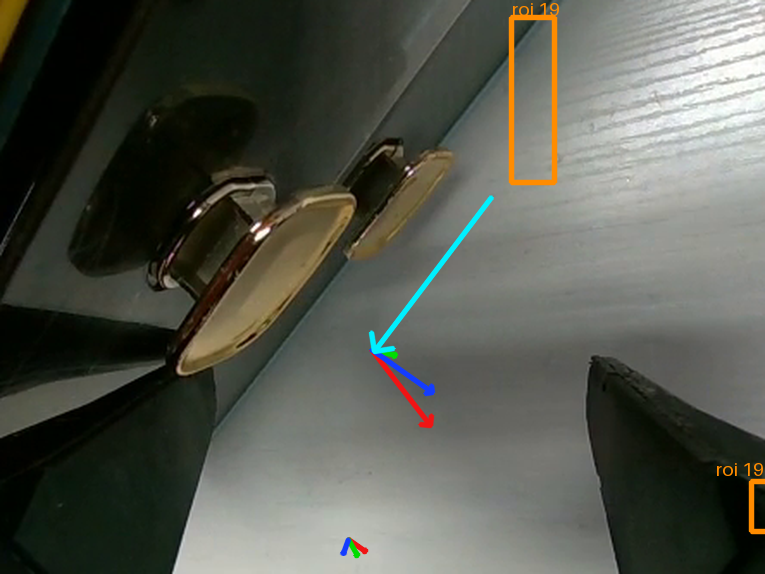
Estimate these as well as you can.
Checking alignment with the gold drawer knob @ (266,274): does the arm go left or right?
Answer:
Left, as far as I can tell.
